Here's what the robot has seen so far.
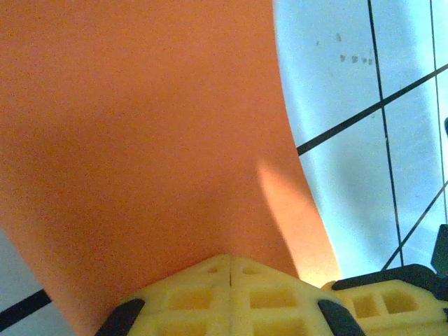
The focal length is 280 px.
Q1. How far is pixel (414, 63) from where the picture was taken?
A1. 19.1 cm

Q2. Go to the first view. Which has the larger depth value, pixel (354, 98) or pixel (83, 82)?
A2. Pixel (354, 98)

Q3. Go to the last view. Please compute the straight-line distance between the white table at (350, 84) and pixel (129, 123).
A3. 11.7 cm

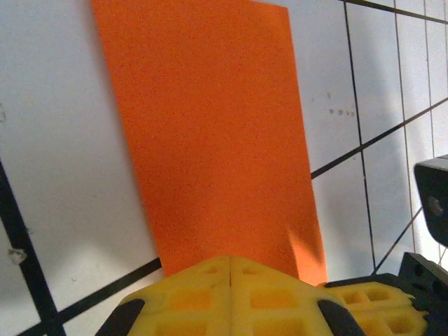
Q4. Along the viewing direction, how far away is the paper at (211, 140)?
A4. 10.7 cm

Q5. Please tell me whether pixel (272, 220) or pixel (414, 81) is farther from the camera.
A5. Pixel (414, 81)

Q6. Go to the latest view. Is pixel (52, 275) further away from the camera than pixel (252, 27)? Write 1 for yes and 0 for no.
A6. 0

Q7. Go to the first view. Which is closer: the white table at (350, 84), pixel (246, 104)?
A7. Pixel (246, 104)

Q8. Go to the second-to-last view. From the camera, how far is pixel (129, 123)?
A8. 7.3 cm

